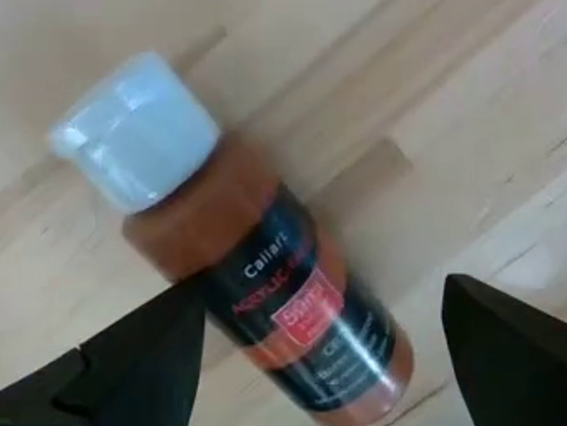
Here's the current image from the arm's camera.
Query: If you swept your eyes down from the top edge of the picture, which of the white cap seen at <138, 133> or the brown paint tube would you come to first?
Result: the white cap
Query: For a person standing where the camera is and facing the same way, which hand, right or left, is nearer to the white cap seen at <138, 133>?
Result: left
